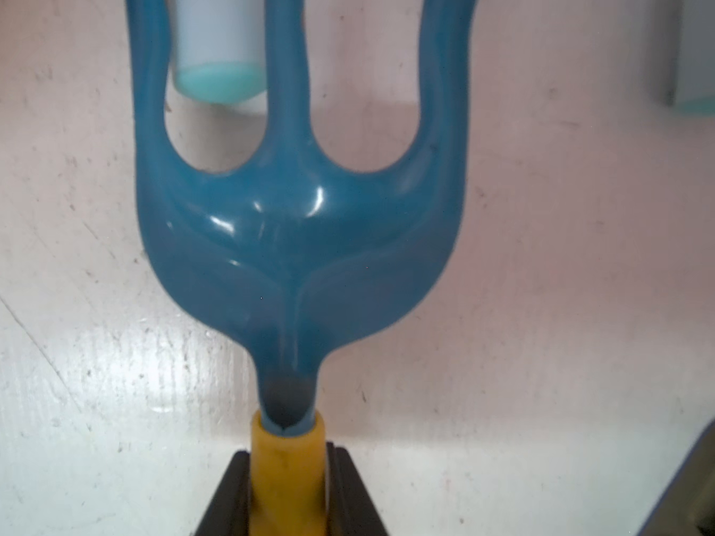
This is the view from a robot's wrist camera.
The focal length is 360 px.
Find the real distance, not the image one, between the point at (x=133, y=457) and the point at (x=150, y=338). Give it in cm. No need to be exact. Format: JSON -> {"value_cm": 4}
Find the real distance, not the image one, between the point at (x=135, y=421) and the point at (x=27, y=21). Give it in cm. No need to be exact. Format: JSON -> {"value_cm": 11}
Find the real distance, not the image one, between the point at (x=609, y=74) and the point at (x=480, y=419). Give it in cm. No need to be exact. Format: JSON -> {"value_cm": 10}
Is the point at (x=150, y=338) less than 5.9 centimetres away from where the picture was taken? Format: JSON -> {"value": false}
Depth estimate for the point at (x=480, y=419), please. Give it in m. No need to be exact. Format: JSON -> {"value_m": 0.13}
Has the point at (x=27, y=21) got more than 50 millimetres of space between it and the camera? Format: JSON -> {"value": true}
